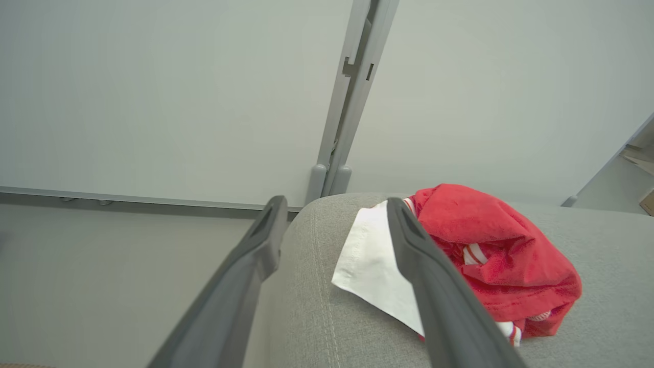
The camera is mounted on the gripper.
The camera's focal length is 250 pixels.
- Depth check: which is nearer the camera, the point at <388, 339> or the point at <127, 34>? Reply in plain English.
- Of the point at <388, 339> and the point at <127, 34>, the camera is closer to the point at <388, 339>.
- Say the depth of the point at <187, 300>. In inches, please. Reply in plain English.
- The point at <187, 300> has a depth from the camera of 22.9 inches.
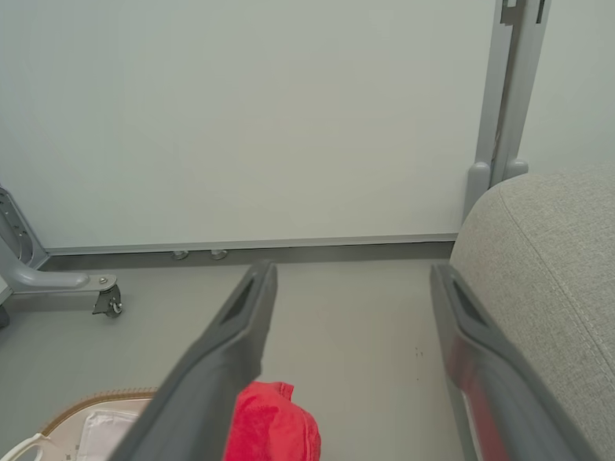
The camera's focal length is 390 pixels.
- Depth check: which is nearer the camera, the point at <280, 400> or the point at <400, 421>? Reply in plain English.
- Of the point at <280, 400> and the point at <400, 421>, the camera is closer to the point at <280, 400>.
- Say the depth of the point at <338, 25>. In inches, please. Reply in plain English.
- The point at <338, 25> has a depth from the camera of 25.9 inches.
